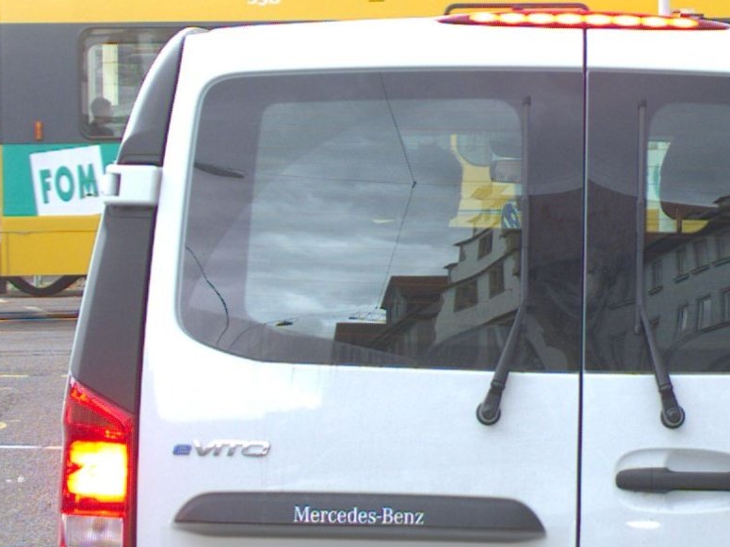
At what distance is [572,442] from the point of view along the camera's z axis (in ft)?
17.8

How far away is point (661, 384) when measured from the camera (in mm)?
5332

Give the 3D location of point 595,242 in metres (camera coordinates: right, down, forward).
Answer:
(0.39, -0.05, 5.44)

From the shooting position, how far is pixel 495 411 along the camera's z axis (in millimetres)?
5431

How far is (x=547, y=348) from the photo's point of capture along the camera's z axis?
5437mm

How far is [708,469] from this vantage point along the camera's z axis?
17.8ft

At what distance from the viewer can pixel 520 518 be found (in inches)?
214

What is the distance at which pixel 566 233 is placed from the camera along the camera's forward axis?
5.42m

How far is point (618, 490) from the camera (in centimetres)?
541

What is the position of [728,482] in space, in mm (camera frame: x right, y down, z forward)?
(617, 353, 5448)

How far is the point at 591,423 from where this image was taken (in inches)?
213

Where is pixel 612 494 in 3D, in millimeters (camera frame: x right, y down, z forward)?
(418, 372, 5440)
